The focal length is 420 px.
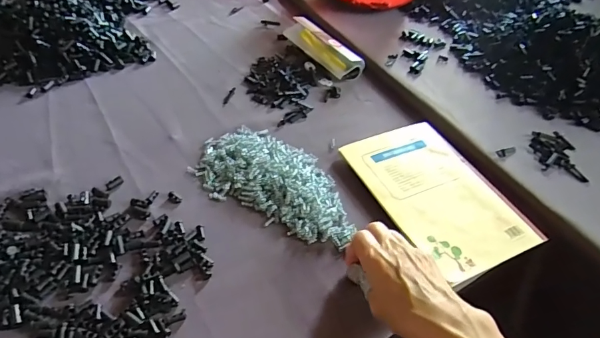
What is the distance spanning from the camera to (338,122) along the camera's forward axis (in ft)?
1.899

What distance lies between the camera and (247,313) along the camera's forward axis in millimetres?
378

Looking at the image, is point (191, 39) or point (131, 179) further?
point (191, 39)

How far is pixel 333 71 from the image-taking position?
0.653m

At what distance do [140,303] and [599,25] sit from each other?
29.61 inches

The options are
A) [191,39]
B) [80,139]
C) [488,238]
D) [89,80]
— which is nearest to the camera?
[488,238]

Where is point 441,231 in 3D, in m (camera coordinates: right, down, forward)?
(0.150, 0.066, 0.449)

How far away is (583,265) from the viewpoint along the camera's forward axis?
46.7 cm

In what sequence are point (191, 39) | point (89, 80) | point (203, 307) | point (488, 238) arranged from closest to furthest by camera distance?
point (203, 307) → point (488, 238) → point (89, 80) → point (191, 39)

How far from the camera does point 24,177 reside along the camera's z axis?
0.467 metres

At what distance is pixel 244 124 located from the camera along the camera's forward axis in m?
0.563

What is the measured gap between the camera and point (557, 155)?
21.40 inches

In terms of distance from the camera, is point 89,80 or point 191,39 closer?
point 89,80

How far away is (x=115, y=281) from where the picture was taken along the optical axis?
1.266 ft

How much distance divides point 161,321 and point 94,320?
0.185 ft

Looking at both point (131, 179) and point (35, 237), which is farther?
point (131, 179)

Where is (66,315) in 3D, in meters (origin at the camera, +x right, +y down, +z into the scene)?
(-0.200, 0.125, 0.358)

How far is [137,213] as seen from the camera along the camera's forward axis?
44.1 cm

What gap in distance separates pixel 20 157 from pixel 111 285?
0.222 meters

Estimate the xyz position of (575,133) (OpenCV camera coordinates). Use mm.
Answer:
(382, -50, 586)

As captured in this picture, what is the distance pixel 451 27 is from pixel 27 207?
731 mm

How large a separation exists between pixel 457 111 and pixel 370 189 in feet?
0.733

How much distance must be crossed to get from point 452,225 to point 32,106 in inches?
21.64
